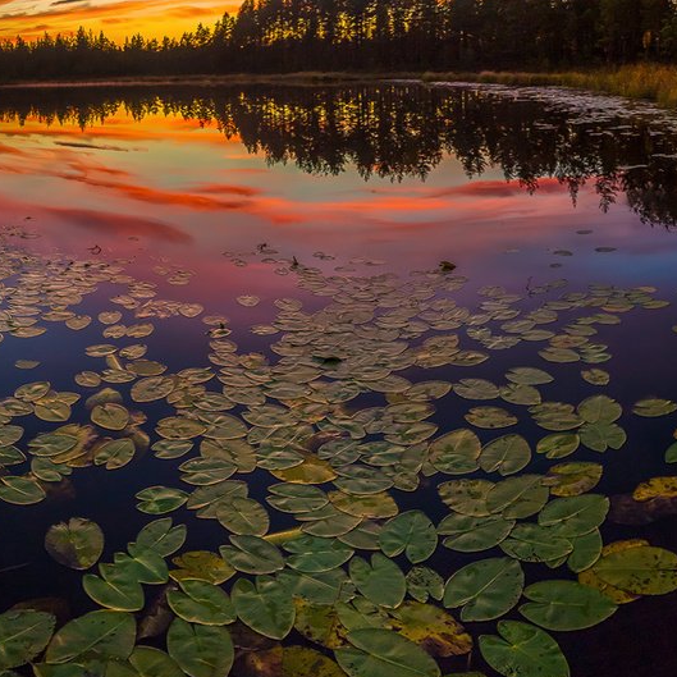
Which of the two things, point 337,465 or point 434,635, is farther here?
point 337,465

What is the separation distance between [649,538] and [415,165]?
14.0 metres

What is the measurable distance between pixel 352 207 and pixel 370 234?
219cm

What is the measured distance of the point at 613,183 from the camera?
13.7m

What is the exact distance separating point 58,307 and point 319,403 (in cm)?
333

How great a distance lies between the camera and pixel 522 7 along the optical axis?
73.3 meters

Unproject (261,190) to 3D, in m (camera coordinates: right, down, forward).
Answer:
(-1.50, -2.91, 13.86)

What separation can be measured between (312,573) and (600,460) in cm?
193

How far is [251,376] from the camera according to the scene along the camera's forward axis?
537 centimetres

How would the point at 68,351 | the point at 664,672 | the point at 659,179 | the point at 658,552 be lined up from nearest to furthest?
the point at 664,672
the point at 658,552
the point at 68,351
the point at 659,179

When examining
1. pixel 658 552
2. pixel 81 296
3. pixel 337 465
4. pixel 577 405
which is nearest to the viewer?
pixel 658 552

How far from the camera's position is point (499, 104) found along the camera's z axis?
114 feet

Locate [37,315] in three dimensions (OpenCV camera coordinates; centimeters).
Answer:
(-280, -23, 672)

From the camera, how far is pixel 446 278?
7.91m

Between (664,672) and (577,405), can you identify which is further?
(577,405)

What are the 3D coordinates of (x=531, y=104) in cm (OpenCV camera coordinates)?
(913, -1113, 3361)

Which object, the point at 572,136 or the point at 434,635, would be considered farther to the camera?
the point at 572,136

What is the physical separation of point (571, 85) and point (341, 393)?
49.3m

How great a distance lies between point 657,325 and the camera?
21.4 ft

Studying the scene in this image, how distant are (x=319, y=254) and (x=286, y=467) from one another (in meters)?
5.13

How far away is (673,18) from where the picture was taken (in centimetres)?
5988

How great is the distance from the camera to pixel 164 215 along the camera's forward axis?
11.5 metres

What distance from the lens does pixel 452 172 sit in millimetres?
15712
